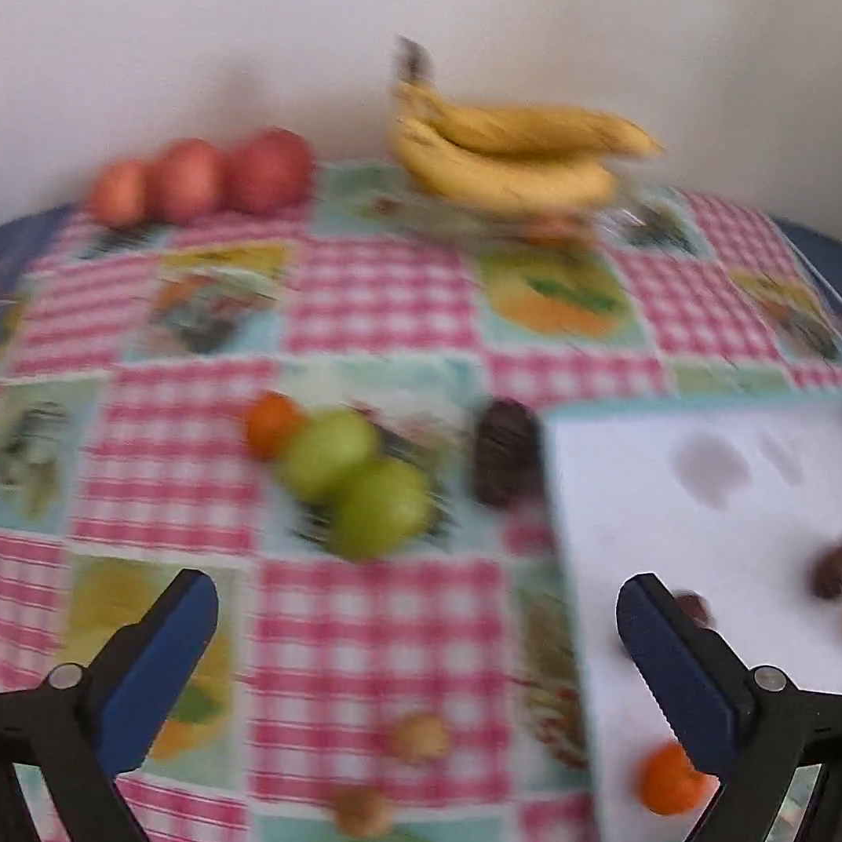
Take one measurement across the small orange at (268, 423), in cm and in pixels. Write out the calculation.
Actual size ≈ 3.4 cm
Edge pixels: (248, 450), (289, 398)
Size in pixels = sqrt((289 - 248)^2 + (450 - 398)^2) = 66 px
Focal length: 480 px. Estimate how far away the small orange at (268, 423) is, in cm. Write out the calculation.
Depth = focal length * actual size / size in pixels = 480 * 3.4 / 66 = 24.7 cm
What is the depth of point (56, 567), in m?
0.22
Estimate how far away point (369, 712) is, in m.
0.19
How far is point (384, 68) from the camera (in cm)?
33.9
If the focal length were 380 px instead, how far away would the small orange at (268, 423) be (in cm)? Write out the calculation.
Depth = focal length * actual size / size in pixels = 380 * 3.4 / 66 = 19.6 cm
